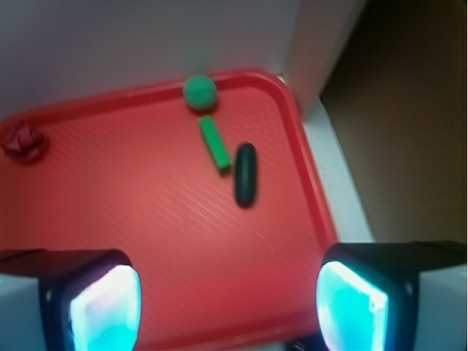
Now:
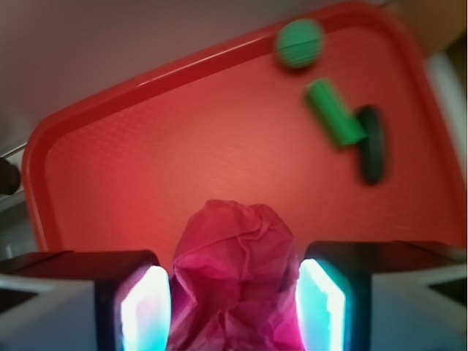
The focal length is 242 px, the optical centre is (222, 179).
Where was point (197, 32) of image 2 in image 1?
[127, 73]
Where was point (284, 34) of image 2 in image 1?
[189, 84]
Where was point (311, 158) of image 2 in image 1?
[198, 179]
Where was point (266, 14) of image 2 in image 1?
[181, 69]
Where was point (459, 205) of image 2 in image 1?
[324, 237]
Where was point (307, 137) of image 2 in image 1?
[199, 163]
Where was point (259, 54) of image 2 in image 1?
[175, 97]
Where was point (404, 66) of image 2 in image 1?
[285, 119]
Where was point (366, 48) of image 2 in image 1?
[258, 103]
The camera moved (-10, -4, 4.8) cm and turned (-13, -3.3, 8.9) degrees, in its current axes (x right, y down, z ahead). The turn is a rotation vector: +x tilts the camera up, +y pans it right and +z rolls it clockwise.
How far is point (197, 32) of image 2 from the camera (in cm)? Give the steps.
Match in image 1: (127, 73)
Lens distortion: small
Corrected for the turn = (127, 73) rotated by (13, 3.3, -8.9) degrees = (110, 21)
Disparity in x = 110 - 197 = -87 px
Pixels from centre = 110 - 222 = -112 px
Depth = (focal length · move right - pixels from centre · move ahead) / disparity = (242 · (-10) - (-112) · 4.8) / (-87) = (-2420 - (-537.6)) / (-87) = -1882.4 / (-87) = 21.6 cm
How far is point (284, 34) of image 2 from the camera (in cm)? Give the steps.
Match in image 1: (189, 84)
Lens distortion: small
Corrected for the turn = (189, 84) rotated by (13, 3.3, -8.9) degrees = (179, 21)
Disparity in x = 179 - 284 = -105 px
Pixels from centre = 179 - 222 = -43 px
Depth = (focal length · move right - pixels from centre · move ahead) / disparity = (242 · (-10) - (-43) · 4.8) / (-105) = (-2420 - (-206.4)) / (-105) = -2213.6 / (-105) = 21.1 cm
